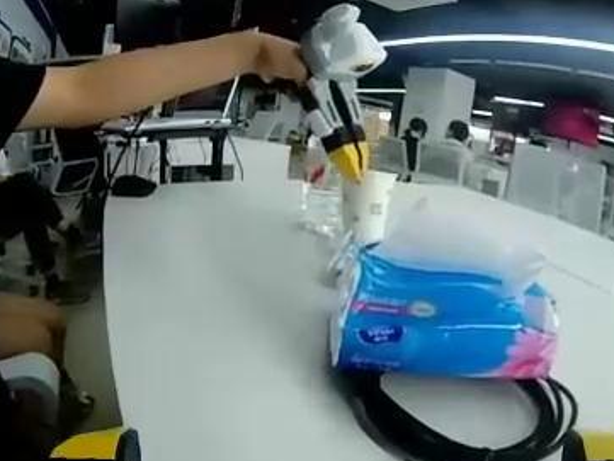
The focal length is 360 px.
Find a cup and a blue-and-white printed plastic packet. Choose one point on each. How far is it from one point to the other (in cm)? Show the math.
Cup: pixel (366, 201), depth ≈ 42.8 cm
Blue-and-white printed plastic packet: pixel (441, 301), depth ≈ 21.2 cm
Gap across the image ≈ 10.9 cm
Depth gap = 42.8 - 21.2 = 21.6 cm
Distance = sqrt(gap across the image^2 + depth gap^2) = sqrt(10.9^2 + 21.6^2) = 24.2 cm
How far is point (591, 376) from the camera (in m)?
0.23
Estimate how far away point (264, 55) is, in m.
0.35
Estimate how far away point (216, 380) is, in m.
0.20
